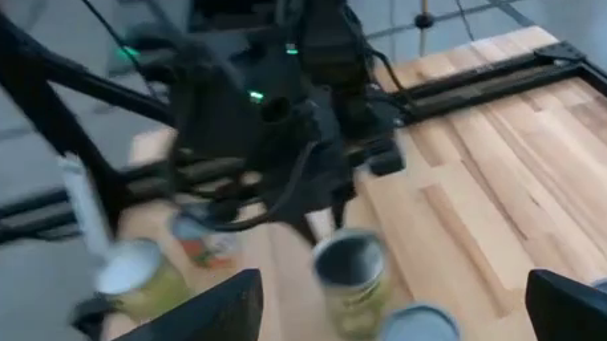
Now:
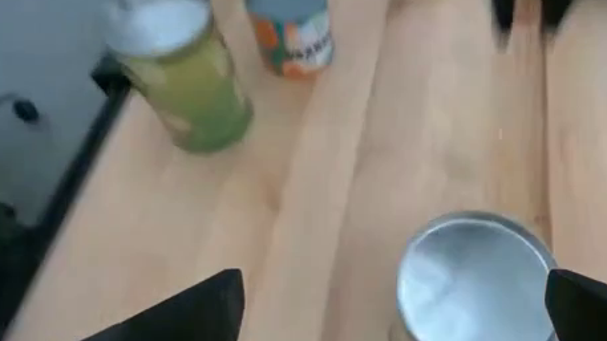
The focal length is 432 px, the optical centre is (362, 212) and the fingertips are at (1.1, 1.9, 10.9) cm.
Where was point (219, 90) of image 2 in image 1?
[178, 291]
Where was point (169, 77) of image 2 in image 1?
[147, 295]
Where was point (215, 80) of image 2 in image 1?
[174, 285]
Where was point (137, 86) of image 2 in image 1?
[122, 310]
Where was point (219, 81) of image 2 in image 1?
[176, 284]
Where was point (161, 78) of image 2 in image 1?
[142, 298]
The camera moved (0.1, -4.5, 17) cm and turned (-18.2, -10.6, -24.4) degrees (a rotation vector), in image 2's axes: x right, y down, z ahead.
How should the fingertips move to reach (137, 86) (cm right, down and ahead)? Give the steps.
Match in image 1: (122, 310)
Lens distortion: small
Without the rotation = (122, 310) rotated by (18.2, 10.6, 24.4) degrees = (225, 88)
Disparity in x = 225 - 137 = 88 px
Pixels from centre = 225 - 362 = -137 px
Depth = (focal length * move right - pixels from centre * move ahead) / disparity = (432 * 0.1 - (-137) * 17) / 88 = (43.2 - (-2329)) / 88 = 2372.2 / 88 = 27.0 cm
Right of the camera = (x - centre x) * depth / focal length = (137 - 362) * 27.0 / 432 = -14.1 cm
Down from the camera = (y - centre y) * depth / focal length = (86 - 212) * 27.0 / 432 = -7.9 cm
Offset = (right, down, depth) - fingertips = (-14.1, -7.9, 27.0) - (1.1, 1.9, 10.9) = (-15.2, -9.8, 16.1) cm
Between the fingers? no
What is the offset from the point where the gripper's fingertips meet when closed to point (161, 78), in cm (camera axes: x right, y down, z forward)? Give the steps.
Match in image 1: (142, 298)
Lens distortion: small
Without the rotation = (142, 298) rotated by (18.2, 10.6, 24.4) degrees = (244, 85)
Disparity in x = 244 - 161 = 83 px
Pixels from centre = 244 - 362 = -118 px
Depth = (focal length * move right - pixels from centre * move ahead) / disparity = (432 * 0.1 - (-118) * 17) / 83 = (43.2 - (-2006)) / 83 = 2049.2 / 83 = 24.7 cm
Right of the camera = (x - centre x) * depth / focal length = (161 - 362) * 24.7 / 432 = -11.5 cm
Down from the camera = (y - centre y) * depth / focal length = (78 - 212) * 24.7 / 432 = -7.7 cm
Offset = (right, down, depth) - fingertips = (-11.5, -7.7, 24.7) - (1.1, 1.9, 10.9) = (-12.6, -9.6, 13.8) cm
Between the fingers? no
